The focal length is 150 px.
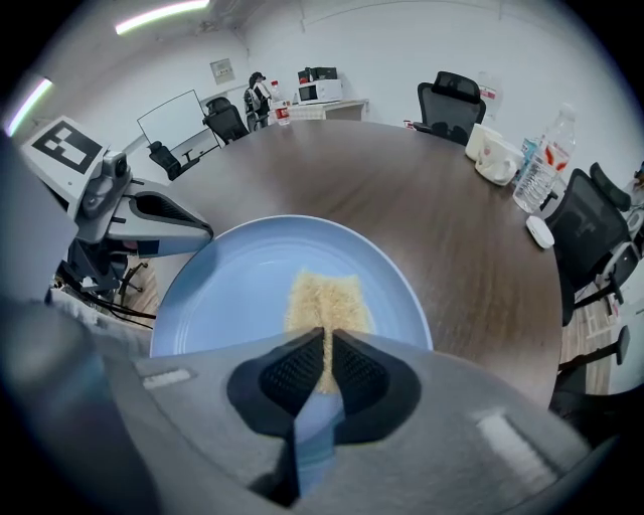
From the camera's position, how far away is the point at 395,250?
0.158m

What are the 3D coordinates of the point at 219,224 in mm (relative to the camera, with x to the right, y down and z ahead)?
(-175, -48, 225)

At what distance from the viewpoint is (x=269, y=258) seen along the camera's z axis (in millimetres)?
164

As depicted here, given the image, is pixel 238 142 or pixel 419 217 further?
pixel 238 142

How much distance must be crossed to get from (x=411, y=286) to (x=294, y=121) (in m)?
0.959

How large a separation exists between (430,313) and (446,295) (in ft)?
0.089

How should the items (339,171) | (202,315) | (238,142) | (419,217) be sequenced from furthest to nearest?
(238,142), (339,171), (419,217), (202,315)

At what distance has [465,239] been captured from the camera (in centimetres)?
15.3

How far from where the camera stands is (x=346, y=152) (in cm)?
31.9

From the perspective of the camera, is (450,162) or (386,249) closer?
(386,249)

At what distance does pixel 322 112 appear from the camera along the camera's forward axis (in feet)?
4.517

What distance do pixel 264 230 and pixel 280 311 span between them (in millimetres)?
91

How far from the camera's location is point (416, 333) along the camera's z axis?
0.307 ft

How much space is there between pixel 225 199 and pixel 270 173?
0.110 m

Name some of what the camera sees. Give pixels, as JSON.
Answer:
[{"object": "clear bottle", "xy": [538, 162]}, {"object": "whiteboard", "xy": [182, 122]}]

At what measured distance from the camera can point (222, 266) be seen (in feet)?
0.522

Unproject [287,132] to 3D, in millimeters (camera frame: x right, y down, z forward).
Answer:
(-152, -499, 522)

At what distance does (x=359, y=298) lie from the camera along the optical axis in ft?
0.411
